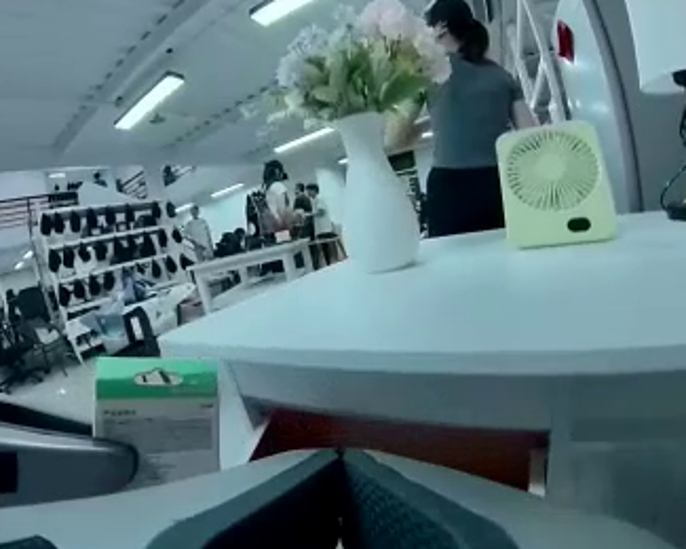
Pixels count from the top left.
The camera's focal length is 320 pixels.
camera to point (535,459) longer than camera to point (104,125)?
no
camera to point (564,207) longer than camera to point (106,254)?
no
camera to point (186,64) longer than camera to point (58,142)?
no
For this image, determine the depth of point (256,89).
roughly 3.85 meters
Compute the norm of the vector from point (106,254) to point (186,64).
roughly 2.55 meters
